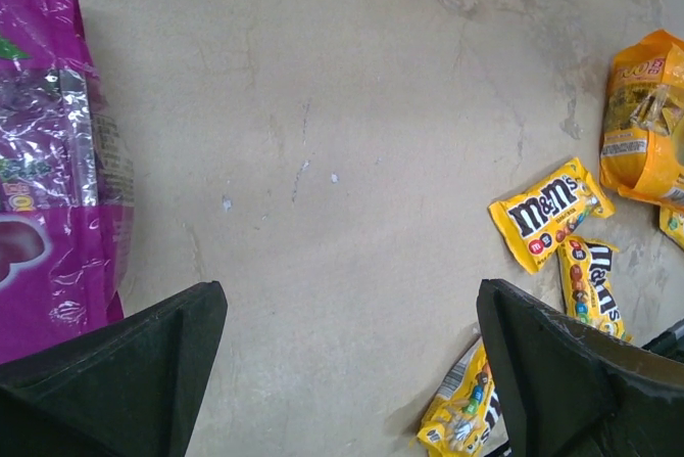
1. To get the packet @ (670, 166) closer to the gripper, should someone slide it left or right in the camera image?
Left.
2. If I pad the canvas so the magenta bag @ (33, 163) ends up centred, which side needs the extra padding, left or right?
Left.
